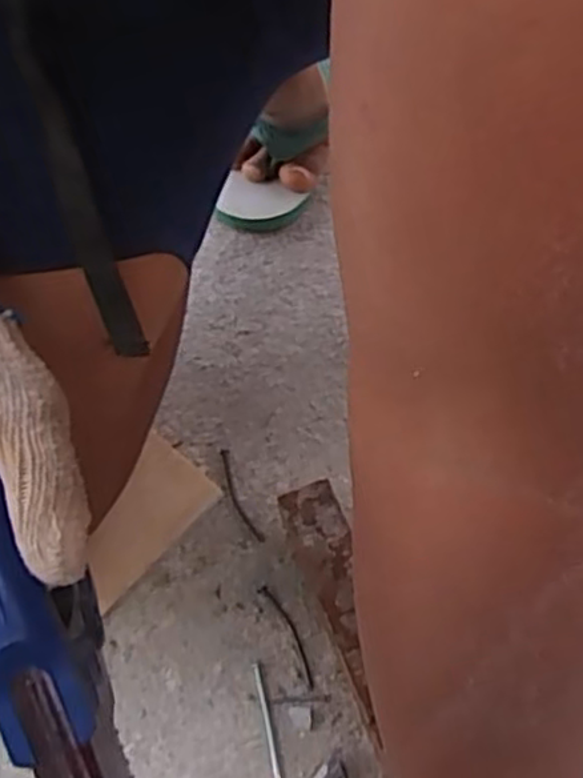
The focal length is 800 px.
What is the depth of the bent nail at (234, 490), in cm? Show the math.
Edge pixels: (220, 449), (259, 542)
Actual size ≈ 7.3 cm
Size in pixels = sqrt((259 - 220)^2 + (542 - 449)^2) = 101 px
Depth = focal length * actual size / size in pixels = 800 * 7.3 / 101 = 57.8 cm
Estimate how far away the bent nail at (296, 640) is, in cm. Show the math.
Edge pixels: (262, 585), (315, 689)
Actual size ≈ 7.8 cm
Size in pixels = sqrt((315 - 262)^2 + (689 - 585)^2) = 117 px
Depth = focal length * actual size / size in pixels = 800 * 7.8 / 117 = 53.3 cm
